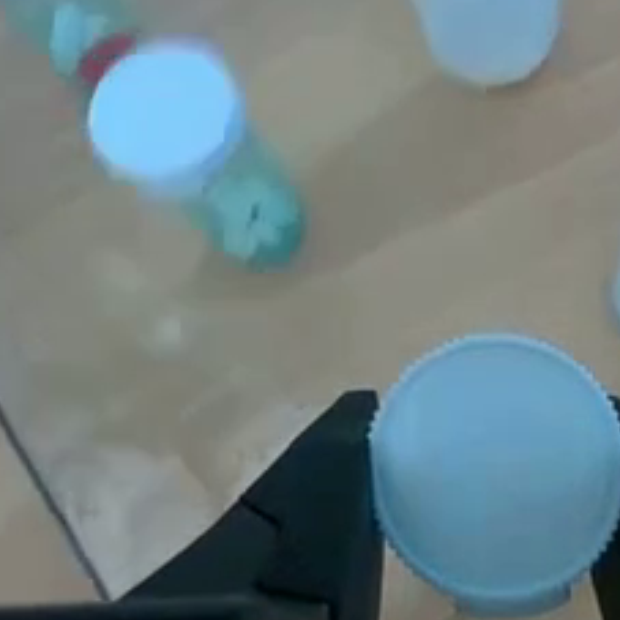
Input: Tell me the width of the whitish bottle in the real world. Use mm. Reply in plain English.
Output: For the whitish bottle, the width is 26 mm.
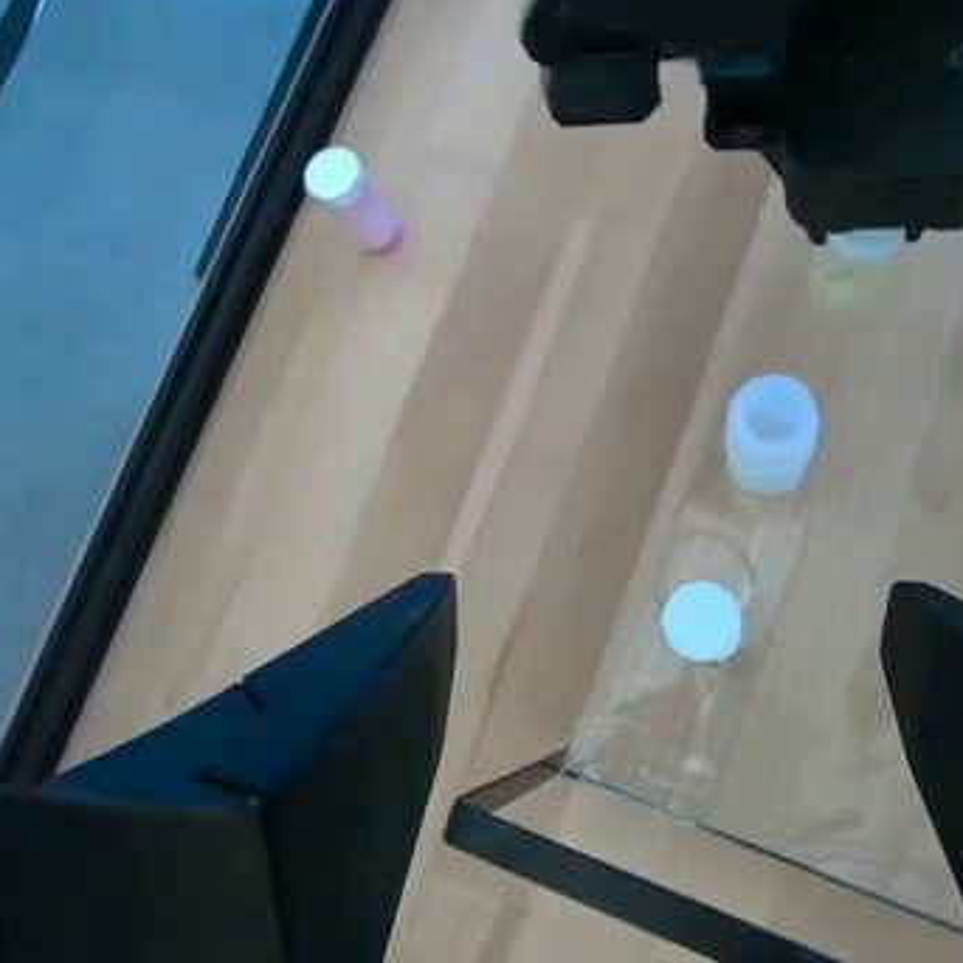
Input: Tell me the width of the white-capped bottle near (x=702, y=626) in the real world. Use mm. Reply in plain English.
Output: For the white-capped bottle near (x=702, y=626), the width is 27 mm.
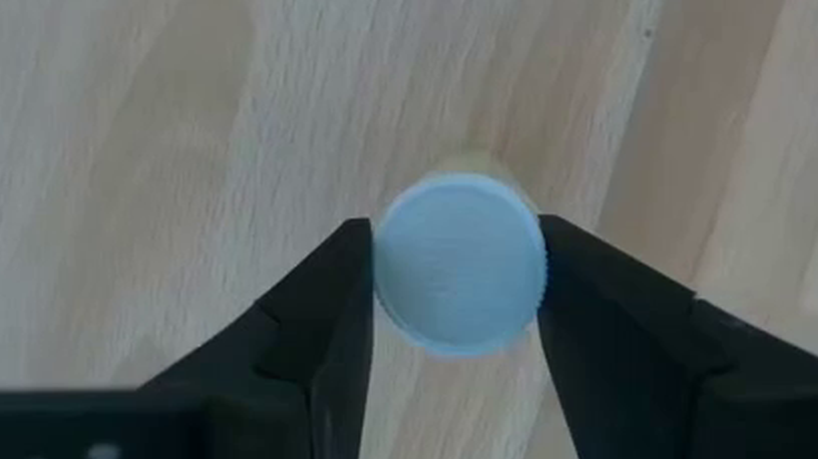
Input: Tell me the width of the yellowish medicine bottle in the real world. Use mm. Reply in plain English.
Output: For the yellowish medicine bottle, the width is 28 mm.
